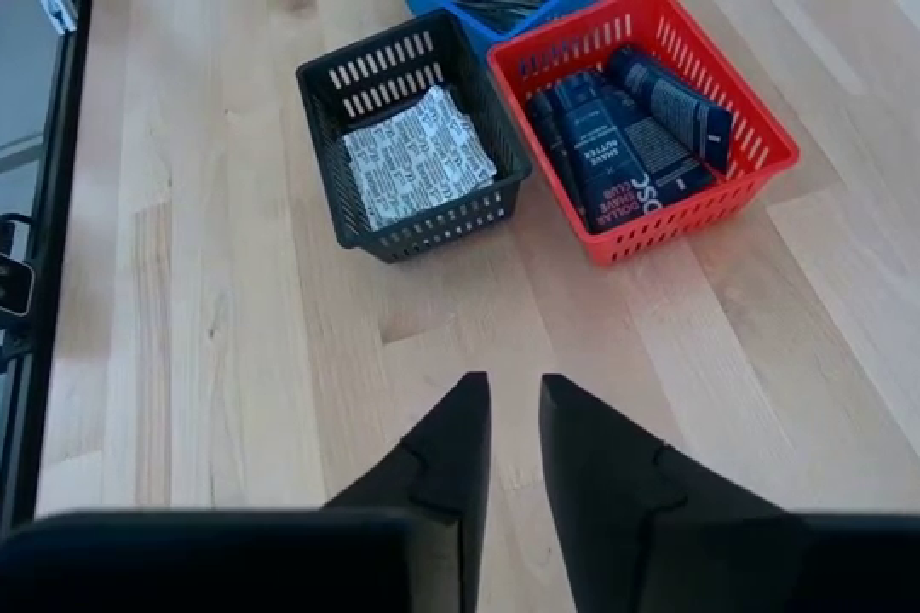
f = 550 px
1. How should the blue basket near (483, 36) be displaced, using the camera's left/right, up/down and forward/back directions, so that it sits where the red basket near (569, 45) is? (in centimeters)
5.4 centimetres to the right, 0.8 centimetres down, 0.5 centimetres back
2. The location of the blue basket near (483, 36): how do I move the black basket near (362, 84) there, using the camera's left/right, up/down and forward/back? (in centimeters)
8.3 centimetres to the right, 1.5 centimetres up, 3.8 centimetres back
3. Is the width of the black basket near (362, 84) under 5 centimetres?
No
